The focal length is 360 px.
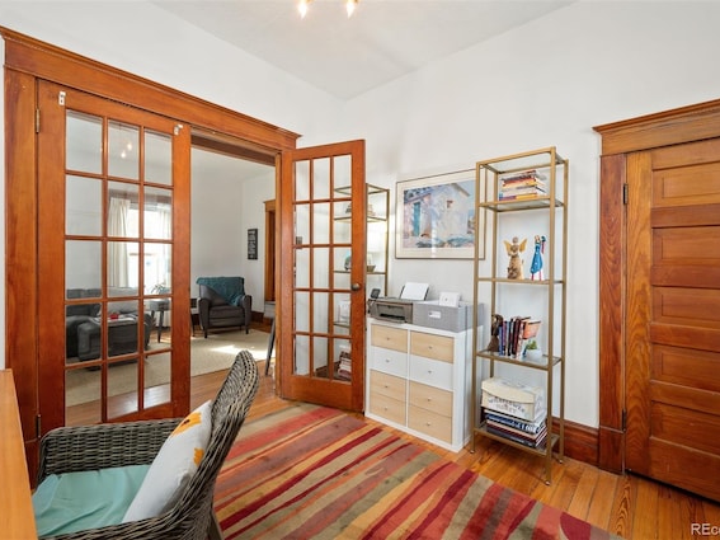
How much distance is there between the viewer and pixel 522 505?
70.5 inches

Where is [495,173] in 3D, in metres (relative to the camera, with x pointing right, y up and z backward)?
(0.95, 0.67, -2.46)

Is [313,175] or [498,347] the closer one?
[498,347]

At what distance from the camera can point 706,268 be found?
181cm

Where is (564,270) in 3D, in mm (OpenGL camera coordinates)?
(1281, 0, -2205)

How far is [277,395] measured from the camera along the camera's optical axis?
3.24 metres

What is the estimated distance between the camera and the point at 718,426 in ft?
5.87

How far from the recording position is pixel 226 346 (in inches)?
197

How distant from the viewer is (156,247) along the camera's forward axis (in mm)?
2450

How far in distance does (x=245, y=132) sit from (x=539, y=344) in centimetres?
273

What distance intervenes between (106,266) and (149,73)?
1.30 m

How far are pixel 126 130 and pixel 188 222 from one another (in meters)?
0.68

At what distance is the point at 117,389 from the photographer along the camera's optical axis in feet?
7.58

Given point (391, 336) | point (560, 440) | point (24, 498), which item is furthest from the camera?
point (391, 336)

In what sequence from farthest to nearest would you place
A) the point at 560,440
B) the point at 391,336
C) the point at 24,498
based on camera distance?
the point at 391,336
the point at 560,440
the point at 24,498

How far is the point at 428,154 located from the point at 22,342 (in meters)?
2.91

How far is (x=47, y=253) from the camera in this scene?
79.8 inches

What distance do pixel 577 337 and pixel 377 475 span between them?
4.90 feet

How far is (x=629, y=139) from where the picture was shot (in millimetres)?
2014

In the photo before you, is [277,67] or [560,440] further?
[277,67]

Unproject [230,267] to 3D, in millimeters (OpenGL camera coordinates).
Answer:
(-2554, 51, -7097)

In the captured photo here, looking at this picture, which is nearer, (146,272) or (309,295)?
(146,272)

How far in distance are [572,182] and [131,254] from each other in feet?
9.46
